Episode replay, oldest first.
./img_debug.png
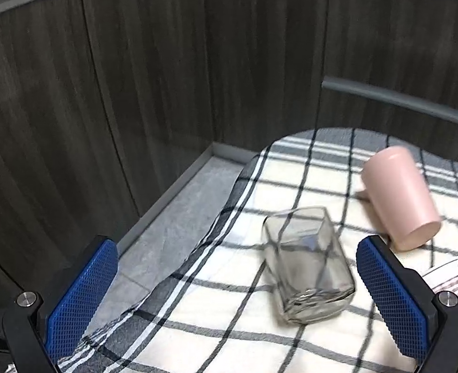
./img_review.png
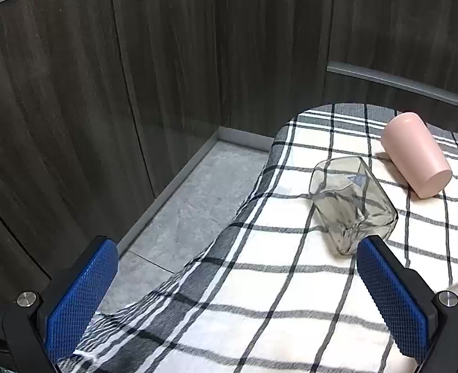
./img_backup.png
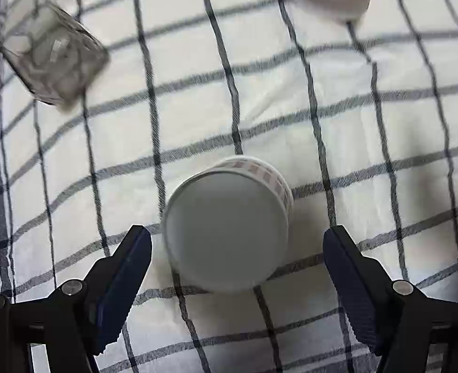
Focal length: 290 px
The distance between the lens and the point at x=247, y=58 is 20.2 centimetres.
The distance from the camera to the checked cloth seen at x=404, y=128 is 19.2 centimetres.
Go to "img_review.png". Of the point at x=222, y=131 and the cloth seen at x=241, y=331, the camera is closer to the cloth seen at x=241, y=331.
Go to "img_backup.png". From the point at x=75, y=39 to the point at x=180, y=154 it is 11.9 centimetres.
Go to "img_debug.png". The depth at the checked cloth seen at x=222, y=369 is 20.9 centimetres.
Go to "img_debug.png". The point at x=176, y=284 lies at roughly 27.3 centimetres from the camera.
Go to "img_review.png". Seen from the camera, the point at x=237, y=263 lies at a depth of 27.8 centimetres.
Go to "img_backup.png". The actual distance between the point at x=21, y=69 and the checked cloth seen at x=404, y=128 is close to 30.4 centimetres.
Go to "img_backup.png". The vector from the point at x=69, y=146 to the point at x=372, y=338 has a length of 24.9 centimetres.
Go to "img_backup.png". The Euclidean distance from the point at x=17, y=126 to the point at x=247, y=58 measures 23.4 centimetres.
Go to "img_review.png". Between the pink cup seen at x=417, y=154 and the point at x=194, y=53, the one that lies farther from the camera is the point at x=194, y=53.
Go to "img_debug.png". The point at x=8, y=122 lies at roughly 39.1 centimetres from the camera.
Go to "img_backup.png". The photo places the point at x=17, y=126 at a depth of 22.9 centimetres.
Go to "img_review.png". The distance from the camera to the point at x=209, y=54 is 91.0 centimetres.
